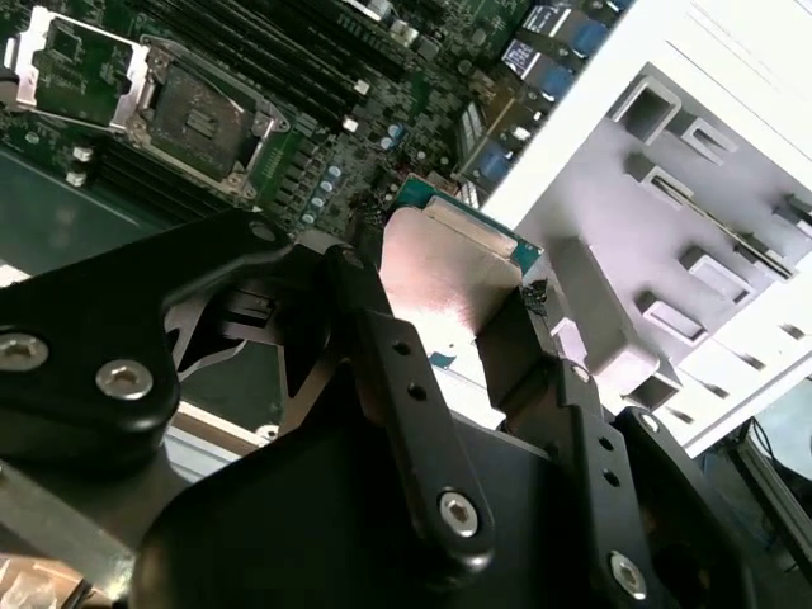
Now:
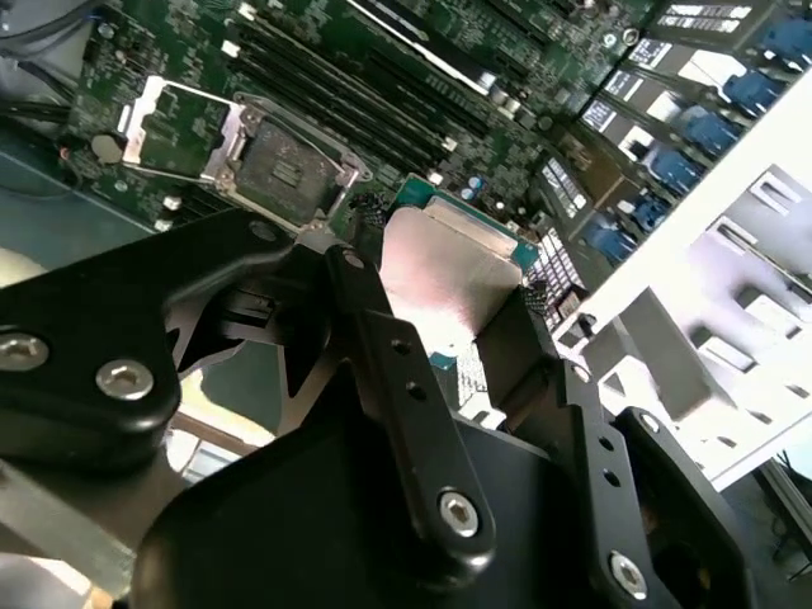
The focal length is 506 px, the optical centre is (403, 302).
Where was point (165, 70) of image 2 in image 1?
[67, 10]
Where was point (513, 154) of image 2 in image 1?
[433, 101]
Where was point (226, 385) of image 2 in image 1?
hidden
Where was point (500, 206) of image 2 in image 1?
[422, 156]
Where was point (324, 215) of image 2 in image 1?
[243, 168]
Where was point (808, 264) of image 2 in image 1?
[752, 222]
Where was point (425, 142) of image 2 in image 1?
[341, 88]
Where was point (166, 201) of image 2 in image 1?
[76, 151]
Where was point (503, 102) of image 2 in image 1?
[399, 29]
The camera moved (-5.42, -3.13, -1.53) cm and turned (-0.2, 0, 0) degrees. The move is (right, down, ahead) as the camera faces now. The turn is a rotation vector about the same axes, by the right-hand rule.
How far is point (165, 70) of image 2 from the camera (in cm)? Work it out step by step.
Same point in image 1: (67, 10)
Lens distortion: small
Without the rotation = (67, 10) rotated by (0.2, 0, 0) degrees = (66, 8)
Shift in x = 66 - 165 = -99 px
Pixels from centre = 66 - 403 = -337 px
Depth = (focal length · move right - pixels from centre · move ahead) / shift = (506 · (-5.42) - (-337) · (-1.53)) / (-99) = (-2742.52 - 515.61) / (-99) = -3258.13 / (-99) = 32.9 cm
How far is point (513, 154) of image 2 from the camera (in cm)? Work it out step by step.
Same point in image 1: (433, 101)
Lens distortion: small
Without the rotation = (433, 101) rotated by (0.2, 0, 0) degrees = (433, 99)
Shift in x = 433 - 513 = -80 px
Pixels from centre = 433 - 403 = 30 px
Depth = (focal length · move right - pixels from centre · move ahead) / shift = (506 · (-5.42) - 30 · (-1.53)) / (-80) = (-2742.52 - (-45.9)) / (-80) = -2696.62 / (-80) = 33.7 cm
